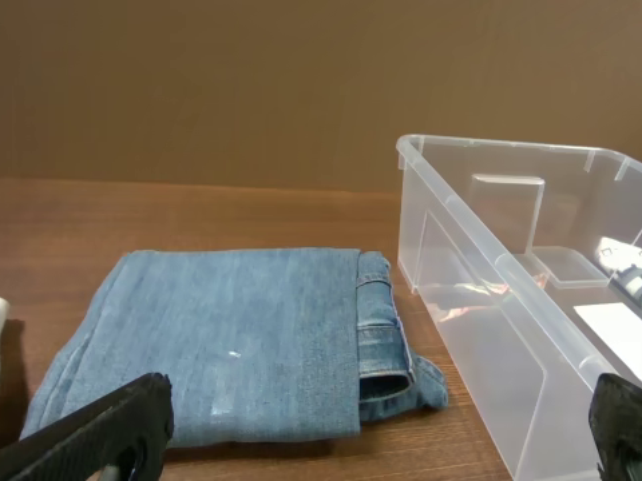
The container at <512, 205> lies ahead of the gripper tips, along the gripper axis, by 39.0 cm.
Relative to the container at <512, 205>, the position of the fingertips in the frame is lower.
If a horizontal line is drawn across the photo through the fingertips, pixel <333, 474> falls below it.
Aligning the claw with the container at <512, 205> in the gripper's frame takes 14.4 cm right and 10.7 cm down.
